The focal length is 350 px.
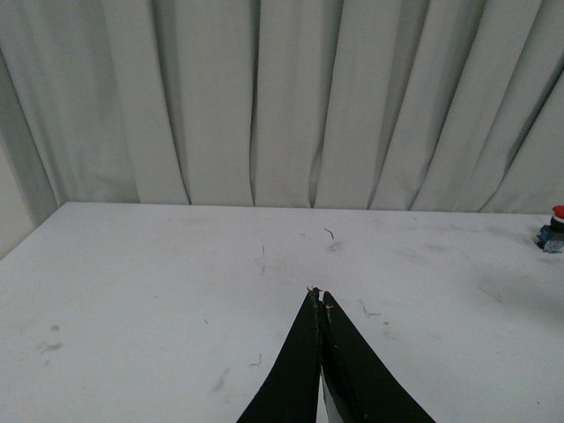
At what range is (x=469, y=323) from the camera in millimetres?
457

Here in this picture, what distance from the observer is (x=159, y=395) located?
35.6 centimetres

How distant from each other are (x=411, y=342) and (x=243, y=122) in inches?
16.03

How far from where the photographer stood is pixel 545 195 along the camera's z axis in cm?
67.4

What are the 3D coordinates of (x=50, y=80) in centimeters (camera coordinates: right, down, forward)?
(-35.4, -20.7, 53.1)

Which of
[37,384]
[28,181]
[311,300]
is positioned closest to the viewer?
[311,300]

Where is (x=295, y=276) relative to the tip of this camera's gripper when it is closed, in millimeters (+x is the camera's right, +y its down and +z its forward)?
(11, 68, 422)

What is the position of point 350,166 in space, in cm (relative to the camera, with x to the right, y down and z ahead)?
(12.0, -8.9, 62.5)

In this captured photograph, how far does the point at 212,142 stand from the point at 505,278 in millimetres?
516

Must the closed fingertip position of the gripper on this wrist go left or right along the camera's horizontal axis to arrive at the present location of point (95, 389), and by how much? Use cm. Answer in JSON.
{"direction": "left", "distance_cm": 20.1}

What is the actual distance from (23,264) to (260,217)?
38.0 cm

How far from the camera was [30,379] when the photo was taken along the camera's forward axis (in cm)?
36.4

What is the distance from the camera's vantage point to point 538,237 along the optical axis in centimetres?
60.9

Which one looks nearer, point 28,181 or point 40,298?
point 40,298

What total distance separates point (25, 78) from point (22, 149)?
11.2 centimetres

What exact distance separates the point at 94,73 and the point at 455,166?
61.5cm

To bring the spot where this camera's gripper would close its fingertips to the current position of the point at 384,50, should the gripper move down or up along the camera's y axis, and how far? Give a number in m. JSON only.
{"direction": "up", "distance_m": 0.260}

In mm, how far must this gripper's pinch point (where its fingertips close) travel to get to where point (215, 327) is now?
366

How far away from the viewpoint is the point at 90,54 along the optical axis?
516mm

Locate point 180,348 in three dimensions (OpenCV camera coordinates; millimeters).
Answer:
(-119, 154, 406)

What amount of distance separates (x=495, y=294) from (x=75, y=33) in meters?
0.713

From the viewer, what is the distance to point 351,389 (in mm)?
65

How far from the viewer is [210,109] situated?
0.560 meters

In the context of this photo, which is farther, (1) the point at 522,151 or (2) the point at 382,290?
(1) the point at 522,151

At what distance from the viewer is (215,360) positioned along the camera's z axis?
0.393 m

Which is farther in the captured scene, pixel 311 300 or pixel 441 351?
pixel 441 351

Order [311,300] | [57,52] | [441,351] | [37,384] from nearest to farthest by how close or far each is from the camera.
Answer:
[311,300], [37,384], [441,351], [57,52]
